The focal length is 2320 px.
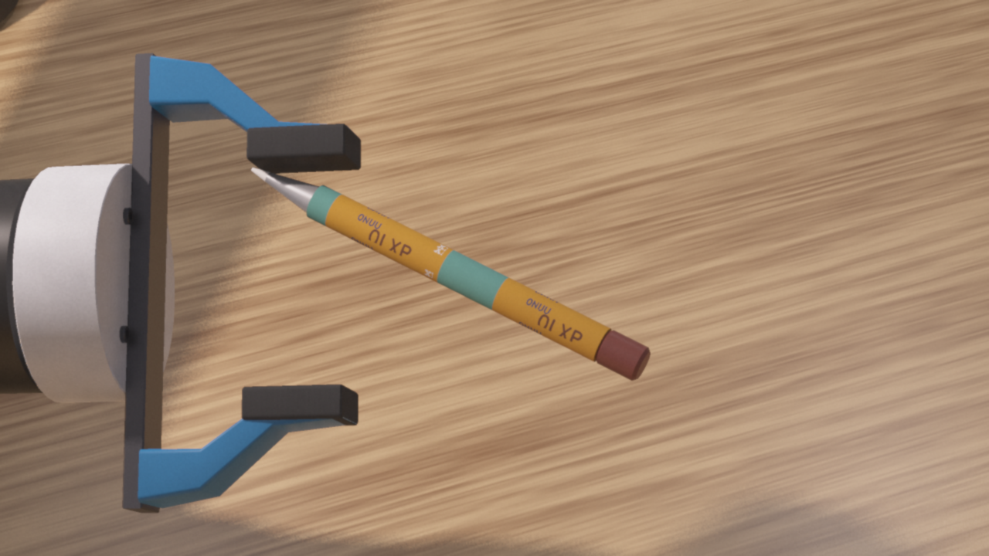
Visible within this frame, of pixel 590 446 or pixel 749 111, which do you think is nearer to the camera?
pixel 590 446

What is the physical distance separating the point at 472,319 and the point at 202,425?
110 mm

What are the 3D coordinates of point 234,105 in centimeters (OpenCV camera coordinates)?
(-7.4, -4.9, 66.2)

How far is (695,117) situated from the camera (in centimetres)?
96.0

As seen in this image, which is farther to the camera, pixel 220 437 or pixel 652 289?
pixel 652 289

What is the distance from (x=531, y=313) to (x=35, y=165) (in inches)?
14.19

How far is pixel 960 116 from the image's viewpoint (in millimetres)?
959

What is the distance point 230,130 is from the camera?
957 millimetres

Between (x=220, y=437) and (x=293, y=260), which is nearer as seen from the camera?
(x=220, y=437)

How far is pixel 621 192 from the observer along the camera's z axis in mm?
918

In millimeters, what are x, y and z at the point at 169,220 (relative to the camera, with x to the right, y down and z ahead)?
(-127, -22, 906)

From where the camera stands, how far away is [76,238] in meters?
0.64

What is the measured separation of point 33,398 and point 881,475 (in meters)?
0.30

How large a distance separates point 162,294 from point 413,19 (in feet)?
1.24

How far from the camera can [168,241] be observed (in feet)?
2.29

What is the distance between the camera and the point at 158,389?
665mm

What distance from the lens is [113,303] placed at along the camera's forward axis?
2.125 feet
